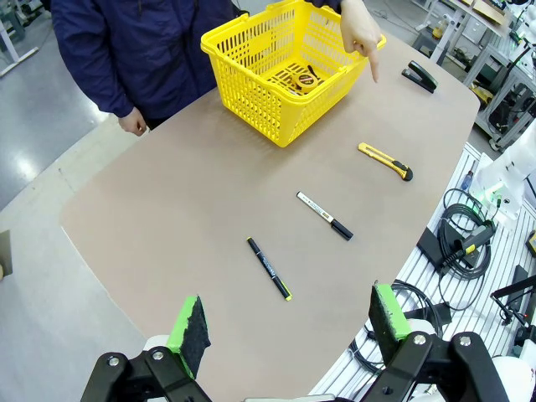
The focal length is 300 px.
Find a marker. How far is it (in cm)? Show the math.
Position in the image: (337, 226)
Edges: (298, 192), (350, 237)
Apparent size = √((350 - 298)² + (237 - 192)²) = 69 px
Real size ≈ 13.5 cm
Distance from the camera = focal length × real size / apparent size = 300 × 13.5 / 69 = 58.7 cm
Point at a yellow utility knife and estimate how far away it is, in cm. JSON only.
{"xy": [404, 172], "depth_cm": 64.5}
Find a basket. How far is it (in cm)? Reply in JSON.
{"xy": [257, 52], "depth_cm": 66.1}
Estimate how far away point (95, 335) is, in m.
1.18
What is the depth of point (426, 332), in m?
0.10
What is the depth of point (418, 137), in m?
0.72
